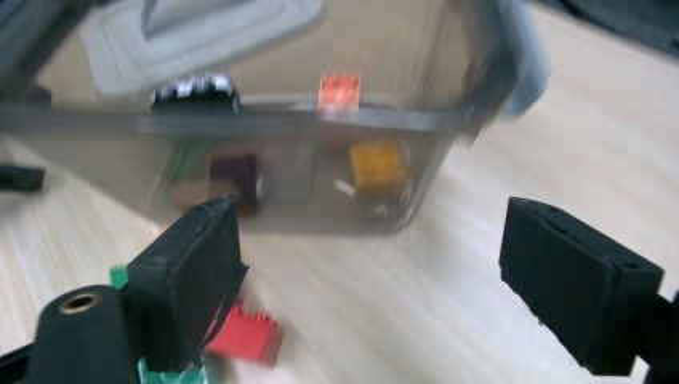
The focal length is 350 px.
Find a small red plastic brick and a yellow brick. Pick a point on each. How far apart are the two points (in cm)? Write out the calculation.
Small red plastic brick: at (249, 340), depth ≈ 17.3 cm
Yellow brick: at (378, 168), depth ≈ 15.8 cm
Difference across the image ≈ 10.5 cm
Depth difference = 17.3 - 15.8 = 1.5 cm
Total distance = sqrt(difference across the image^2 + depth difference^2) = sqrt(10.5^2 + 1.5^2) = 10.6 cm
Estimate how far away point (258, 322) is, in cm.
17.7
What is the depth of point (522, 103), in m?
0.15
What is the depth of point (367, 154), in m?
0.14
